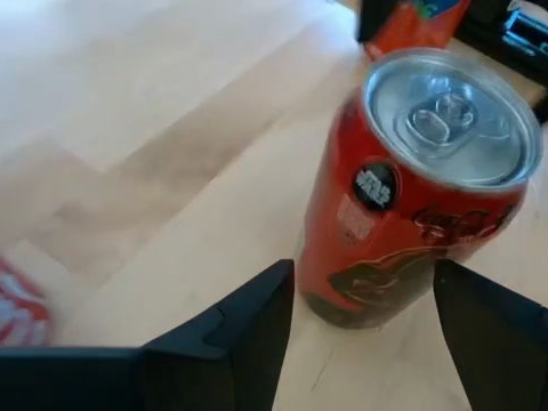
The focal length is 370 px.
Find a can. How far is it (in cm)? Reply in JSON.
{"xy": [434, 148], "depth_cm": 9.6}
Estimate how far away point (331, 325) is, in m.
0.188
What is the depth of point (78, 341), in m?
0.163
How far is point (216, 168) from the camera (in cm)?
22.7
